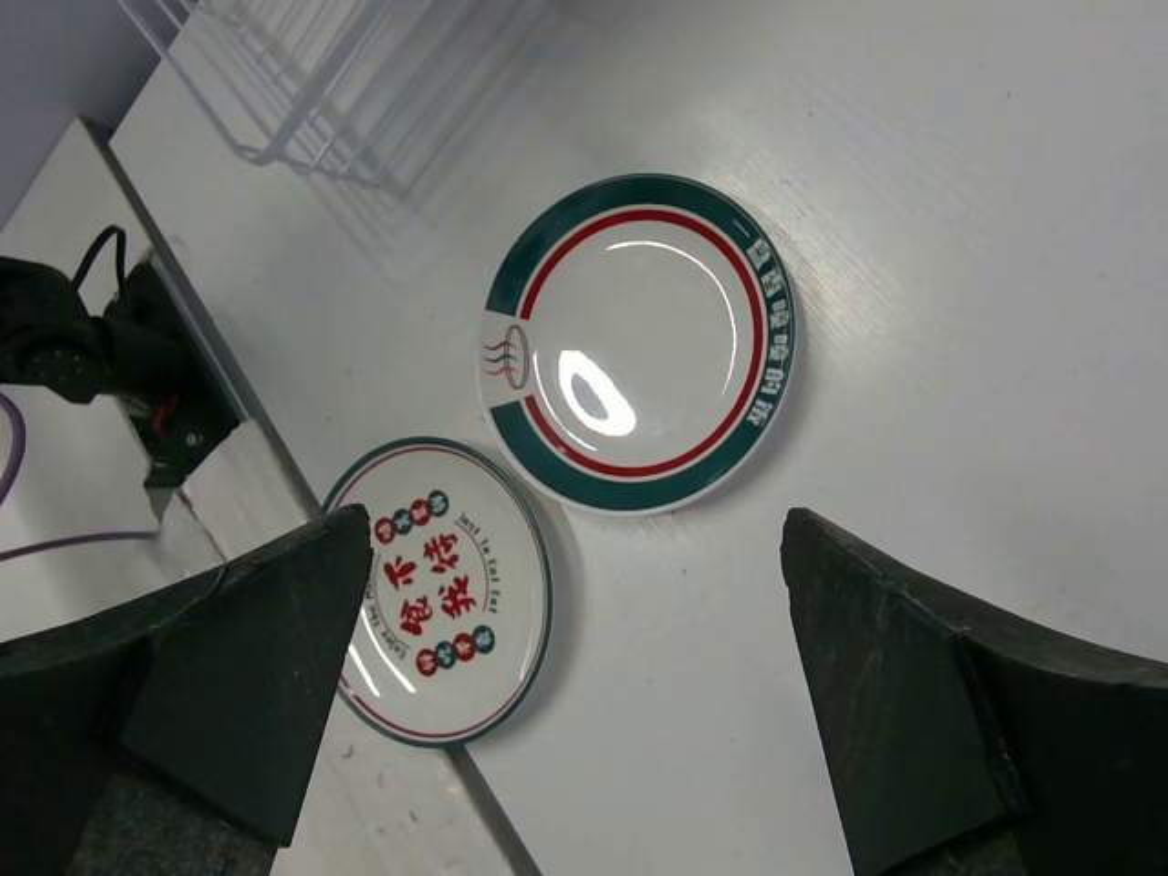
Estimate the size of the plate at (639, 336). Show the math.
Physical size ≈ 19.7 cm
Edges: (607, 512), (666, 178)
Size in pixels = √((666 - 607)² + (512 - 178)²) = 339 px
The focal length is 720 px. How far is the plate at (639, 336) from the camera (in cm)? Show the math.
Distance from the camera = focal length × physical size / size in pixels = 720 × 19.7 / 339 = 41.8 cm
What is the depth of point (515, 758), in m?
0.452
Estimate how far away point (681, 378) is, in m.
0.421
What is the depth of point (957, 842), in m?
0.077
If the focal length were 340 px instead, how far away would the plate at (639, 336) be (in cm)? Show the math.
Distance from the camera = focal length × physical size / size in pixels = 340 × 19.7 / 339 = 19.8 cm
